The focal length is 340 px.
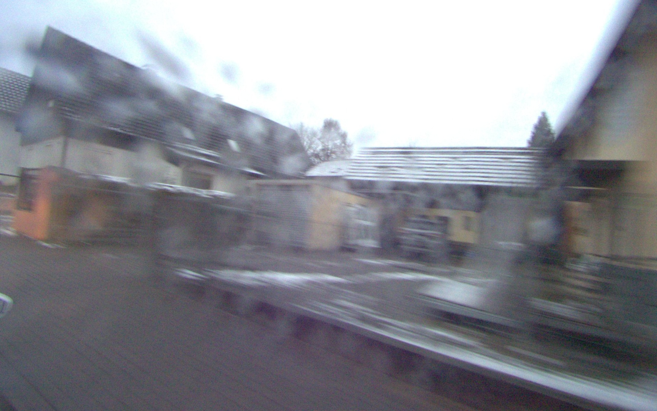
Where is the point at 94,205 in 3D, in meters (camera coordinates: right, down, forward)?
(-5.95, -0.23, 8.53)

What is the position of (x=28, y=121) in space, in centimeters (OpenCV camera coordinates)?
(-1759, -521, 1968)

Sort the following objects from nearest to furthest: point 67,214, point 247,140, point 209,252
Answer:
point 209,252 < point 67,214 < point 247,140

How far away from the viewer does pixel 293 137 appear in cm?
3255

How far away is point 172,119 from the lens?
21.2 metres

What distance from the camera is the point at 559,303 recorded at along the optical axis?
5294 millimetres

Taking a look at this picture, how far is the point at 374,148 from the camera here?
2158 centimetres

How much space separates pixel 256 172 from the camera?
21883 mm

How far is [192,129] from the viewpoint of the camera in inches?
865

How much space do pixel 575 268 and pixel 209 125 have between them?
72.9 feet

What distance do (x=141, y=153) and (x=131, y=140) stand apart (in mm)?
865

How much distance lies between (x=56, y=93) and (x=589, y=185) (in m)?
21.8

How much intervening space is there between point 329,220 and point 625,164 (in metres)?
8.57

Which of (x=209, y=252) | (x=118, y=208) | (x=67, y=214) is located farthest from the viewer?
(x=118, y=208)

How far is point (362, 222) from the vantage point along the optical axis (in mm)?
13313

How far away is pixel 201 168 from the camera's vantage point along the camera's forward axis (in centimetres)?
1882

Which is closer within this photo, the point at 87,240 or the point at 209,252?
the point at 209,252

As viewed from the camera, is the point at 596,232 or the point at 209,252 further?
the point at 596,232

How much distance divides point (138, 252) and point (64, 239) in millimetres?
1840

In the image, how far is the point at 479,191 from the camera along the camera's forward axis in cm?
1962

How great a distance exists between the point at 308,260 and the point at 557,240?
53.3 feet

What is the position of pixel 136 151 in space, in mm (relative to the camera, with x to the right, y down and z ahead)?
(-10542, -3301, 18347)
